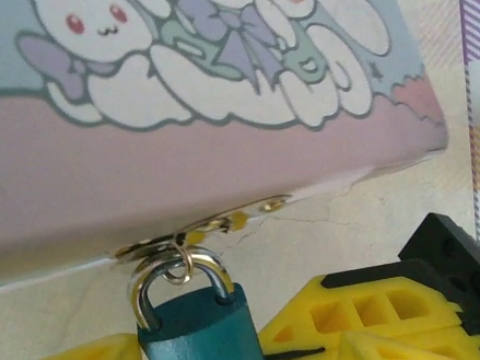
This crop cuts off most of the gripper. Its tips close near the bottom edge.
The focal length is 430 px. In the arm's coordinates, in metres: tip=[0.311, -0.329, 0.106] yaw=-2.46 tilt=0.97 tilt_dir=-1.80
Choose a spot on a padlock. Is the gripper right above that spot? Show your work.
Padlock: pixel (202, 335)
Spot straight below the gripper: (55, 307)
Offset right in the picture ≈ -0.005 m, ignoring height (the point only appears right of the landing spot because of the viewpoint)
Offset up in the picture ≈ 0.004 m
Picture right, in the arm's axes = (cos(yaw), sin(yaw)) = (cos(-2.46), sin(-2.46)) = (-0.777, -0.630)
Picture up, in the arm's axes = (-sin(yaw), cos(yaw)) = (0.630, -0.777)
Move = offset right × picture right + offset up × picture up = -0.005 × (-0.777, -0.630) + 0.004 × (0.630, -0.777) = (0.006, 0.000) m
Target = tip + move = (0.311, -0.329) + (0.006, 0.000) = (0.317, -0.329) m
Distance to move = √(0.006² + 0.000²) = 0.006 m
Lined up (within 0.02 m)? 0.006 < 0.02, so yes
